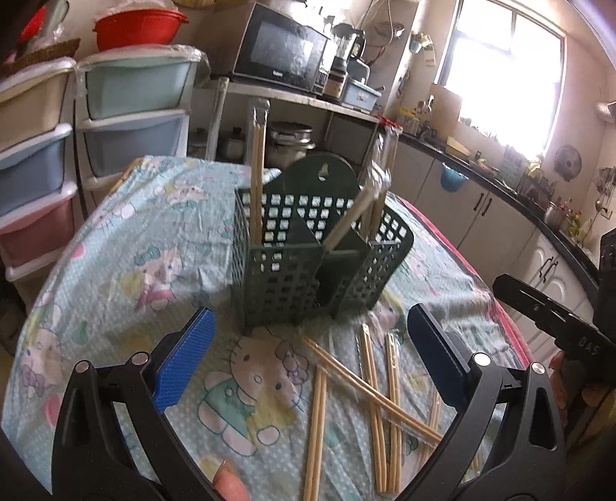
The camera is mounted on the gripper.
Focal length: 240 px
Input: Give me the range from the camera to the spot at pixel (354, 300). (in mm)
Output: 272mm.
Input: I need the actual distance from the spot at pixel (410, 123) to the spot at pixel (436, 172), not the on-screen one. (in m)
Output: 0.50m.
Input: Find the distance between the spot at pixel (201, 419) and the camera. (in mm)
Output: 138mm.
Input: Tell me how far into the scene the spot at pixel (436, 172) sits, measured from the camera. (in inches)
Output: 50in.
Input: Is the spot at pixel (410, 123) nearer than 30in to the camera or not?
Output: No.
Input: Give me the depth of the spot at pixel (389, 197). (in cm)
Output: 69cm.
